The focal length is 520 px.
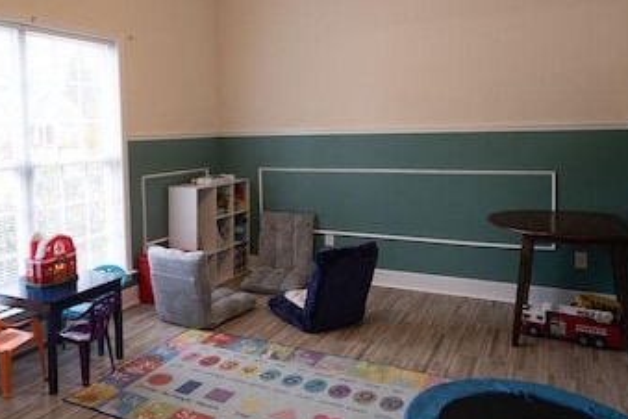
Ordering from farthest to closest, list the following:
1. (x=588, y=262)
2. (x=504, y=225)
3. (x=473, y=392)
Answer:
(x=588, y=262)
(x=504, y=225)
(x=473, y=392)

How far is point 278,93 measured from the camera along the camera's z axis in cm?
532

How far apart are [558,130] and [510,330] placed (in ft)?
5.38

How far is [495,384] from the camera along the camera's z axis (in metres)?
2.68

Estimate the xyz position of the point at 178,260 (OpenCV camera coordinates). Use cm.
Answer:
(-104, 37, 387)

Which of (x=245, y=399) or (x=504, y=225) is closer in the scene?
(x=245, y=399)

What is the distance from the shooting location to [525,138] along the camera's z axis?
455 cm

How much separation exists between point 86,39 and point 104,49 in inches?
9.9

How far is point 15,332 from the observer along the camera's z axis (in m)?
3.06

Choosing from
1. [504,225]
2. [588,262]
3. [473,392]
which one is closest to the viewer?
[473,392]

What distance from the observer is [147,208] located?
180 inches

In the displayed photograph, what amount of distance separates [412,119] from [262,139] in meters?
1.56

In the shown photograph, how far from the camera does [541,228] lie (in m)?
3.69

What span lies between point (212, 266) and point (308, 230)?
1017 mm

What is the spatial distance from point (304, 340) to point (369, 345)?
451 mm

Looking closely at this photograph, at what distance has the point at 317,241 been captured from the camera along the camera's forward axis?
5.36m

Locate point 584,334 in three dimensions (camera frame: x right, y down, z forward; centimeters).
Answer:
(174, 80, 384)

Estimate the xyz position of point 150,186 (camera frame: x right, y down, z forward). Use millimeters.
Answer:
(-1513, -220, 4609)

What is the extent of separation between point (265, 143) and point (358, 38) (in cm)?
143

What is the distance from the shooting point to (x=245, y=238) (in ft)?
18.3

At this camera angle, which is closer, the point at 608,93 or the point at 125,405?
the point at 125,405

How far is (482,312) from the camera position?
4533mm

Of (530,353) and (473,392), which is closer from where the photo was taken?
(473,392)
